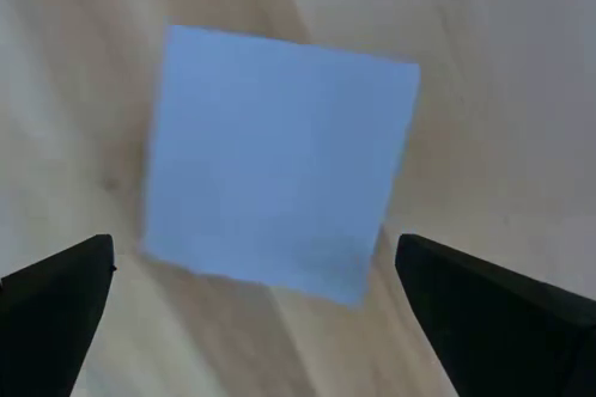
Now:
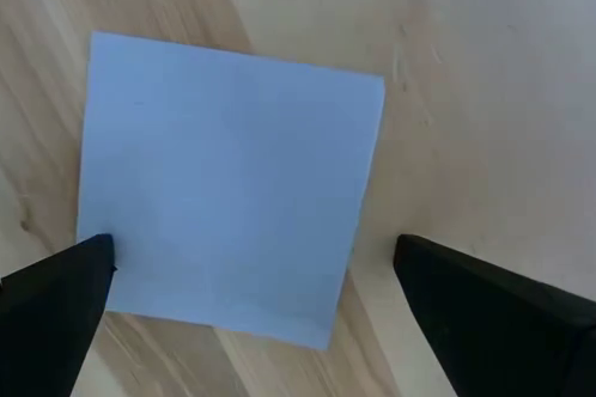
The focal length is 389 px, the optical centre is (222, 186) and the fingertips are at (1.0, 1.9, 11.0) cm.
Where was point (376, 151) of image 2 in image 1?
[408, 133]
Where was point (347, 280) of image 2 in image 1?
[381, 239]
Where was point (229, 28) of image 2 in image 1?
[287, 20]
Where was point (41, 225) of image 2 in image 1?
[122, 187]
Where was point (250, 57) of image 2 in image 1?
[303, 46]
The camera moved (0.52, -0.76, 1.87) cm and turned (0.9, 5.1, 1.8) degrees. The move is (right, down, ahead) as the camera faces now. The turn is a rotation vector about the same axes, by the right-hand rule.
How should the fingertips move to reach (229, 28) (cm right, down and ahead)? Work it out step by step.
In image 1: (287, 20)
Lens distortion: small
Corrected for the turn = (287, 20) rotated by (-0.9, -5.1, -1.8) degrees = (246, 27)
Shift in x = 246 - 229 = 17 px
Pixels from centre = 246 - 222 = 24 px
Depth = (focal length × move right - pixels from centre × move ahead) / shift = (389 × 0.52 - 24 × 1.87) / 17 = (202.28 - 44.88) / 17 = 157.4 / 17 = 9.3 cm
Right of the camera = (x - centre x) × depth / focal length = (229 - 222) × 9.3 / 389 = 0.2 cm
Down from the camera = (y - centre y) × depth / focal length = (28 - 186) × 9.3 / 389 = -3.8 cm
Offset = (right, down, depth) - fingertips = (0.2, -3.8, 9.3) - (1.0, 1.9, 11.0) = (-0.8, -5.7, -1.7) cm
Between the fingers? no
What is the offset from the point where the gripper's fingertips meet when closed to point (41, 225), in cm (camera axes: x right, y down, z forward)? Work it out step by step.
In image 1: (122, 187)
Lens distortion: small
Corrected for the turn = (122, 187) rotated by (-0.9, -5.1, -1.8) degrees = (84, 197)
Shift in x = 84 - 41 = 43 px
Pixels from centre = 84 - 222 = -138 px
Depth = (focal length × move right - pixels from centre × move ahead) / shift = (389 × 0.52 - (-138) × 1.87) / 43 = (202.28 - (-258.06)) / 43 = 460.34 / 43 = 10.7 cm
Right of the camera = (x - centre x) × depth / focal length = (41 - 222) × 10.7 / 389 = -5.0 cm
Down from the camera = (y - centre y) × depth / focal length = (225 - 186) × 10.7 / 389 = 1.1 cm
Offset = (right, down, depth) - fingertips = (-5.0, 1.1, 10.7) - (1.0, 1.9, 11.0) = (-6.0, -0.8, -0.3) cm
Between the fingers? no
